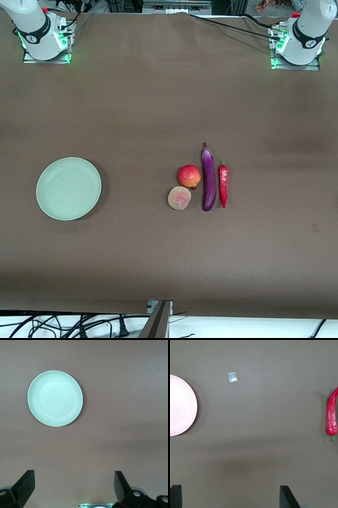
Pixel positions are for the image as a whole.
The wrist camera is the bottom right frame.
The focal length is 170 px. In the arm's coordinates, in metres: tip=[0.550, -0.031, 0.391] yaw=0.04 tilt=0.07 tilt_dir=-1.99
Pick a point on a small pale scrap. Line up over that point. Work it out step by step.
Small pale scrap: at (232, 377)
Spot straight below the gripper: (242, 426)
Error right in the picture ≈ -0.030 m
Error up in the picture ≈ 0.161 m
Picture right, in the arm's axes = (cos(yaw), sin(yaw)) = (cos(0.04), sin(0.04)) = (0.999, 0.040)
Picture up, in the arm's axes = (-sin(yaw), cos(yaw)) = (-0.040, 0.999)
Move = error right × picture right + error up × picture up = -0.030 × (0.999, 0.040) + 0.161 × (-0.040, 0.999) = (-0.036, 0.160) m
New position = tip + move = (0.550, -0.031) + (-0.036, 0.160) = (0.514, 0.129) m
Distance to move = √((-0.036)² + 0.160²) = 0.164 m
Lined up to begin with (within 0.02 m)? 0.164 ≥ 0.02, so no
